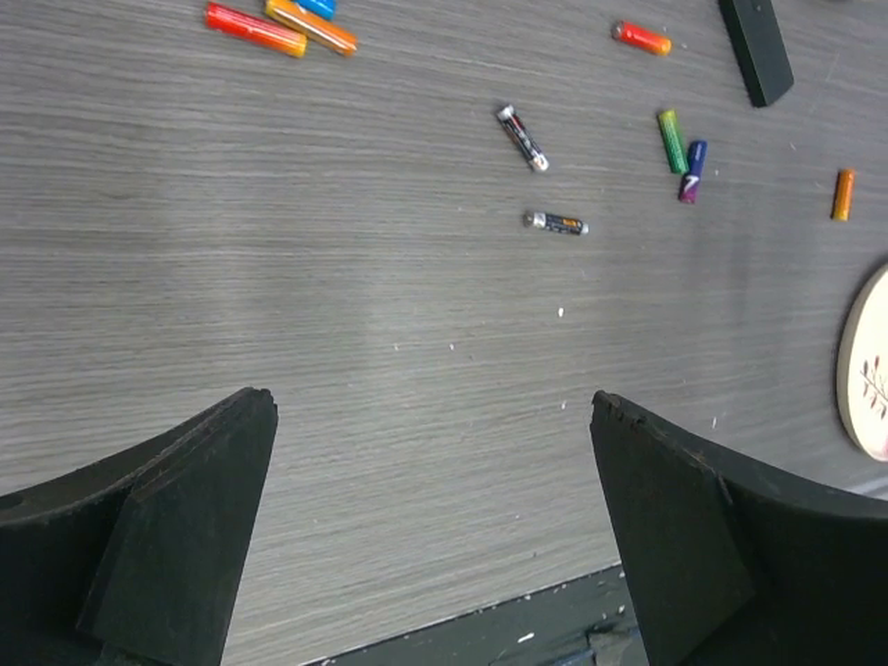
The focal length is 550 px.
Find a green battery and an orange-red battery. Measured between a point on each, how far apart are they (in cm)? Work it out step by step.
Green battery: at (670, 131), depth ≈ 36.2 cm
Orange-red battery: at (630, 33), depth ≈ 33.5 cm
Difference across the image ≈ 6.2 cm
Depth difference = 36.2 − 33.5 = 2.7 cm
Total distance = √(difference across the image² + depth difference²) = √(6.2² + 2.7²) = 6.8 cm
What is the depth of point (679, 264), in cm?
39.2
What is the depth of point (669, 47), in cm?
35.0
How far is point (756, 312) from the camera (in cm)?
44.1
